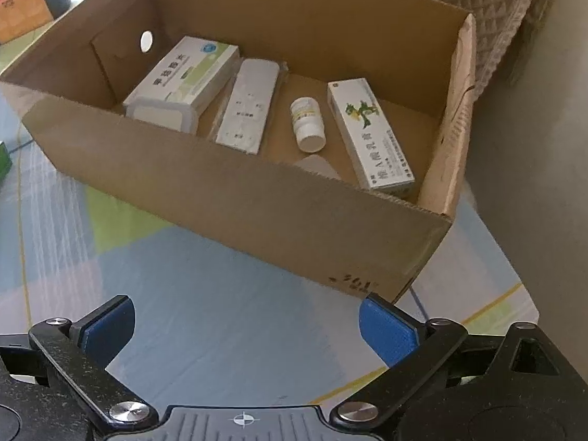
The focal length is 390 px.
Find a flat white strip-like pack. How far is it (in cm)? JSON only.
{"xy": [247, 105], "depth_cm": 35.5}
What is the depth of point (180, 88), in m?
0.368
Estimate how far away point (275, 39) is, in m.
0.368
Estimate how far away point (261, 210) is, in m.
0.226
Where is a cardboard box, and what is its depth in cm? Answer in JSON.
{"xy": [224, 178], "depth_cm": 21.4}
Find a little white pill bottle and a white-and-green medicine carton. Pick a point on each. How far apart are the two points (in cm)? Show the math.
Little white pill bottle: at (308, 121), depth ≈ 32.8 cm
White-and-green medicine carton: at (187, 79), depth ≈ 37.3 cm
Offset across the image ≈ 12.3 cm
Depth offset = 37.3 - 32.8 = 4.5 cm
Distance = sqrt(offset across the image^2 + depth offset^2) = sqrt(12.3^2 + 4.5^2) = 13.1 cm
